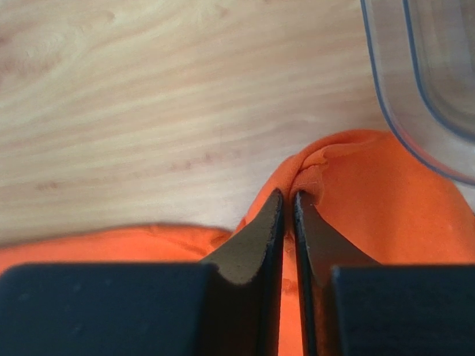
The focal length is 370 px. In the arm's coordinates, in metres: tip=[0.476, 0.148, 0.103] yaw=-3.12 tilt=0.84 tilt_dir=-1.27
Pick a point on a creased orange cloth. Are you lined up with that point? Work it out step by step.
Creased orange cloth: at (396, 208)
Going straight down, the gripper lands at: (333, 169)
Offset right in the picture ≈ 0.038 m
Offset up in the picture ≈ -0.020 m
Picture right, in the arm's axes = (cos(yaw), sin(yaw)) = (cos(-3.12), sin(-3.12)) = (-1.000, -0.022)
Picture up, in the arm's axes = (-sin(yaw), cos(yaw)) = (0.022, -1.000)
Move = offset right × picture right + offset up × picture up = 0.038 × (-1.000, -0.022) + (-0.020) × (0.022, -1.000) = (-0.038, 0.019) m
Goal = tip + move = (0.476, 0.148) + (-0.038, 0.019) = (0.438, 0.167) m
Length of the move = √((-0.038)² + 0.019²) = 0.042 m
Lined up (within 0.02 m)? 0.042 ≥ 0.02, so no
